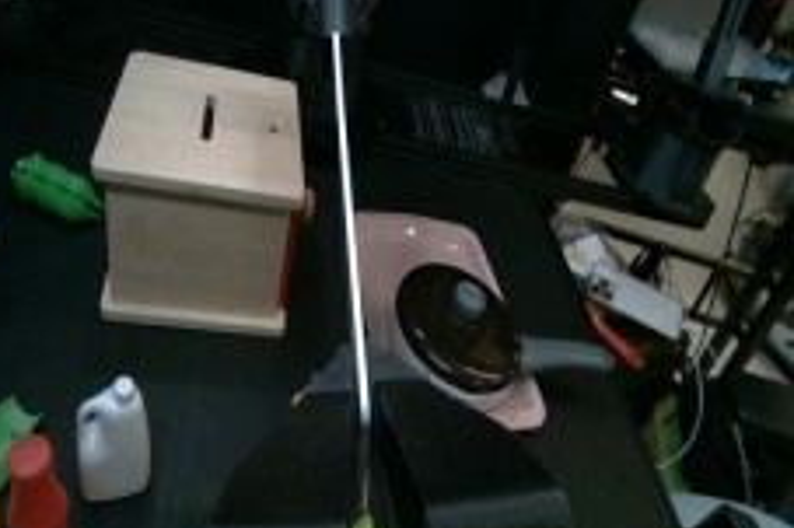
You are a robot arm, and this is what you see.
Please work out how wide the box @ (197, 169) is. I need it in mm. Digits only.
133

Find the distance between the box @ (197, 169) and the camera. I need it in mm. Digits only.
373

